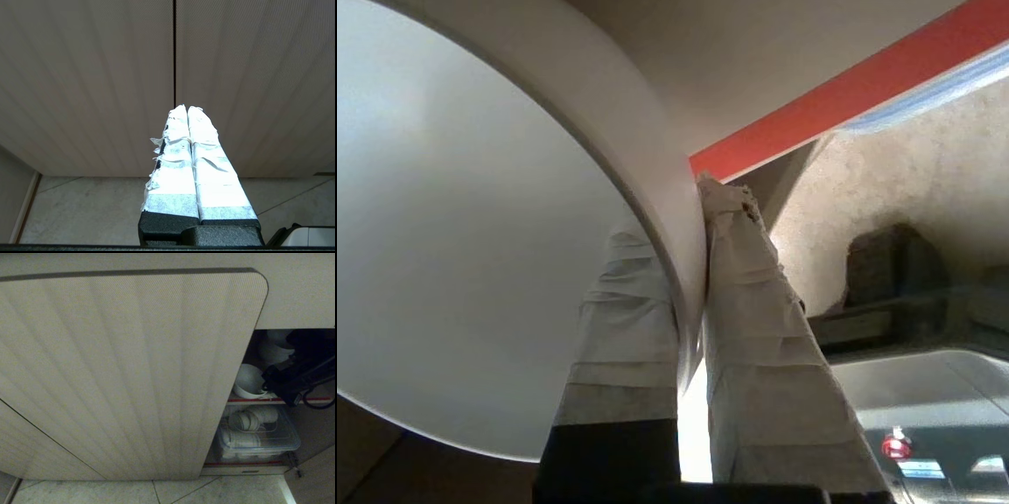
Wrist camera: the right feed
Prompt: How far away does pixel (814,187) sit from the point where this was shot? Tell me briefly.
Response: 0.717 m, roughly.

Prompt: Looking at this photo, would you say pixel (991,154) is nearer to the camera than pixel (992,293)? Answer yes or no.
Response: No.

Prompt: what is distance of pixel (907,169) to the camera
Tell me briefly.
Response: Estimated at 0.646 m.

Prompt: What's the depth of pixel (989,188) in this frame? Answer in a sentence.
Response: Pixel (989,188) sits about 0.614 m away.

